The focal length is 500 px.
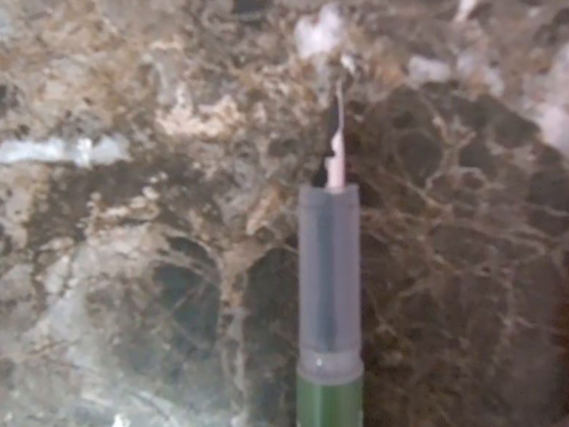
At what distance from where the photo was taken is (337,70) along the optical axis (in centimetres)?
8.8

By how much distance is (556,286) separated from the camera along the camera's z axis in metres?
0.086

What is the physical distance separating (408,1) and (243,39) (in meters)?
0.030

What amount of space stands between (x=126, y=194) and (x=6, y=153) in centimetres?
2.5

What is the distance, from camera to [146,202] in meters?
0.097

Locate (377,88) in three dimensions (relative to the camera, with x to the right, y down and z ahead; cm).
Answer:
(1.7, -2.1, 8.7)

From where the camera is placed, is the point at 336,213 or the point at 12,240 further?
the point at 12,240

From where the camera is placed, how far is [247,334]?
0.318ft

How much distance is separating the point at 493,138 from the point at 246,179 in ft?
0.146

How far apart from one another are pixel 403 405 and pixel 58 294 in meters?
0.071

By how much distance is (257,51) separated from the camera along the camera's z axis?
0.090 meters

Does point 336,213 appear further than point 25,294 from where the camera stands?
No

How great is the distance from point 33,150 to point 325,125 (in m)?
0.056

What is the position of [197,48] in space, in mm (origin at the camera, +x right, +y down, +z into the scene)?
(-15, -28, 92)

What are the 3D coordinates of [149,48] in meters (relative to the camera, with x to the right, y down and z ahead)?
(-0.024, -0.028, 0.093)

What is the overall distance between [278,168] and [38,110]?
0.047 metres

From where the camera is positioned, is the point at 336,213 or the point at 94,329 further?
the point at 94,329

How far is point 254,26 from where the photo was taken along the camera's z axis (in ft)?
0.293

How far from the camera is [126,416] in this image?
0.104 m

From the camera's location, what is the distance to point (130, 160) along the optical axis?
0.097m

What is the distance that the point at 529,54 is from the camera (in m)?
0.082
